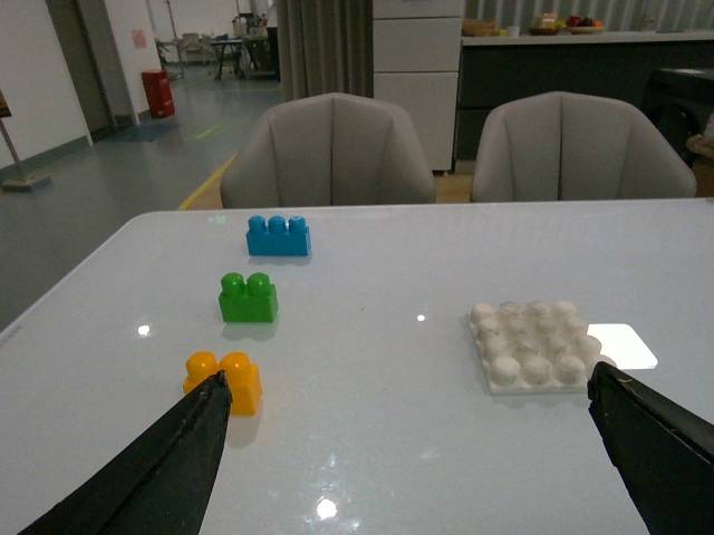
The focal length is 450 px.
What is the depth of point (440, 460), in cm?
38.2
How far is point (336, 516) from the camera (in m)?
0.34
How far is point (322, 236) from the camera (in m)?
0.78
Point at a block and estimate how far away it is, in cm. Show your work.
Pixel: (279, 239)
Opposite edges: (247, 236), (309, 236)
Span in the image = 309 - 247 = 62 px
Physical span ~ 10.1 cm
Depth = focal length * physical span / span in the image = 450 * 10.1 / 62 = 73.3 cm
